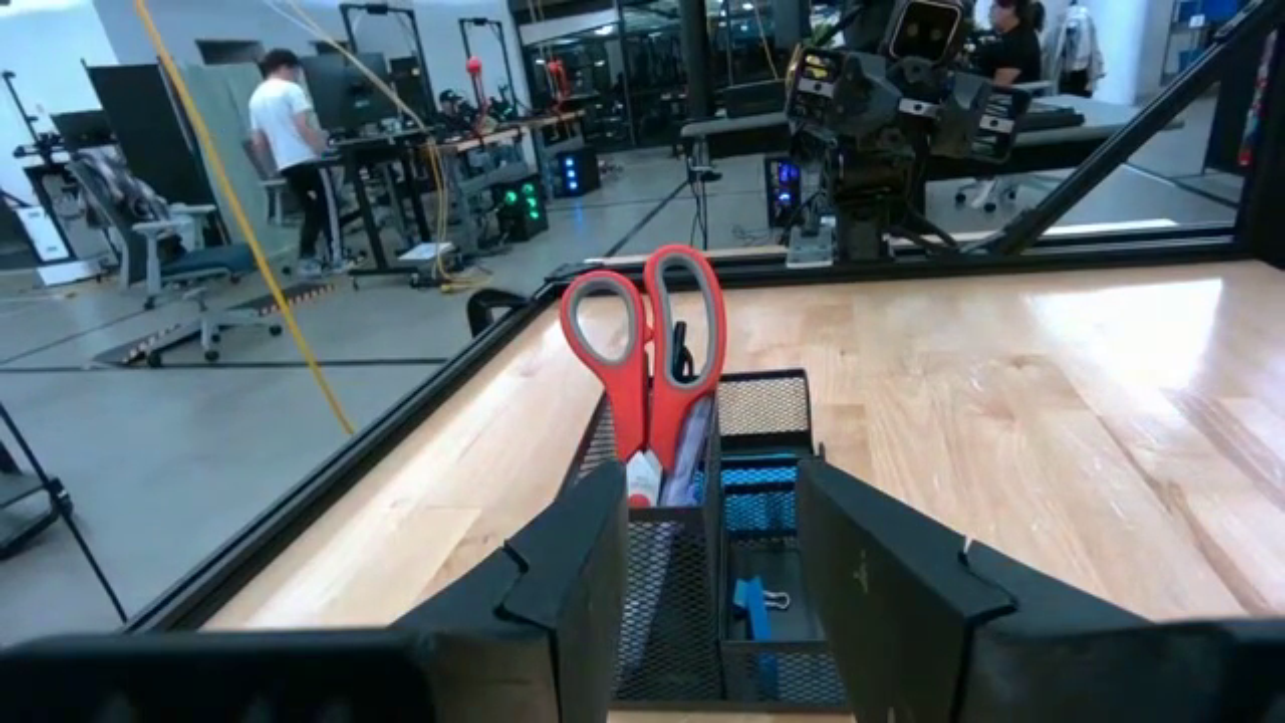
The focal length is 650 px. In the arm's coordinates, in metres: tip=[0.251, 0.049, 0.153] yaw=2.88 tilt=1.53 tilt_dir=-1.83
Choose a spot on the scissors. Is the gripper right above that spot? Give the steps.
Scissors: at (667, 416)
Where the gripper would land: below the image
Offset right in the image ~ -0.010 m
Offset up in the image ~ 0.157 m
Image right, in the arm's axes = (cos(yaw), sin(yaw)) = (cos(2.88), sin(2.88)) = (-0.966, 0.259)
Image up, in the arm's axes = (-sin(yaw), cos(yaw)) = (-0.259, -0.966)
Move = offset right * image right + offset up * image up = -0.010 * (-0.966, 0.259) + 0.157 * (-0.259, -0.966) = (-0.031, -0.154) m
Goal = tip + move = (0.251, 0.049) + (-0.031, -0.154) = (0.220, -0.105) m
Length of the move = sqrt((-0.031)**2 + (-0.154)**2) = 0.157 m
Lined up (within 0.02 m)? 0.157 >= 0.02, so no
